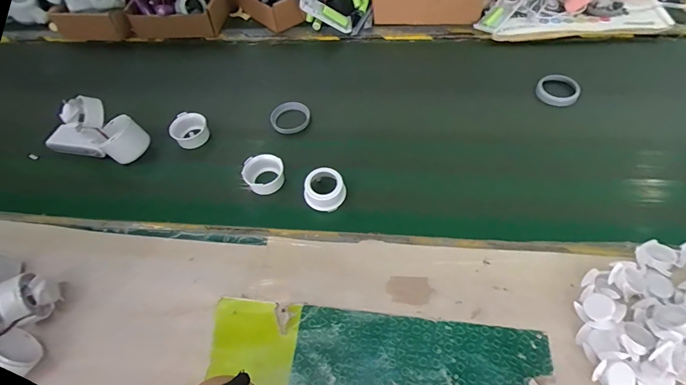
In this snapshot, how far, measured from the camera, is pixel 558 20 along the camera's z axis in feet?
2.205

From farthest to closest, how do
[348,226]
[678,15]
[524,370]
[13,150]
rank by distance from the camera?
[678,15], [13,150], [348,226], [524,370]

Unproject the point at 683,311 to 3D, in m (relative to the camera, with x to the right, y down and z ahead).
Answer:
(0.320, 0.111, 0.367)

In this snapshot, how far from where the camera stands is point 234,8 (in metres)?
0.782

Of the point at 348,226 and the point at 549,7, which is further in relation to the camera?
the point at 549,7

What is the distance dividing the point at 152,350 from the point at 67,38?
0.747 meters

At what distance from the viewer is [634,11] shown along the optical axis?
0.667m

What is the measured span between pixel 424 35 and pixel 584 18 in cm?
26.8

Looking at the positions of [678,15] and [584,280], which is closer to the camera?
[584,280]

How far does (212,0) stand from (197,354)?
62.3 centimetres

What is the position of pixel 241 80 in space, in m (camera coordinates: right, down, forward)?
(-0.203, -0.223, 0.781)

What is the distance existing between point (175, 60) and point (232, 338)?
632mm

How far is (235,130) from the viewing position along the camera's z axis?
1.996 feet

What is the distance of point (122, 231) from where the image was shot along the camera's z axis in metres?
0.502

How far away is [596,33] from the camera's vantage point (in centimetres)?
65.7

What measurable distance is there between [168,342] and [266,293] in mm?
111

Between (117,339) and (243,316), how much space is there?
13.4 centimetres

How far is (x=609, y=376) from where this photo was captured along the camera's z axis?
1.152 ft

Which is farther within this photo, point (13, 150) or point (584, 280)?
point (13, 150)

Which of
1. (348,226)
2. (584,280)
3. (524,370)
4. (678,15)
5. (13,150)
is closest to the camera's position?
(524,370)

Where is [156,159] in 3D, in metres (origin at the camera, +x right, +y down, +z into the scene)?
(-0.285, -0.051, 0.596)

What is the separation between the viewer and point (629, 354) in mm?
359

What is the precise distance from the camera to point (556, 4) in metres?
0.691
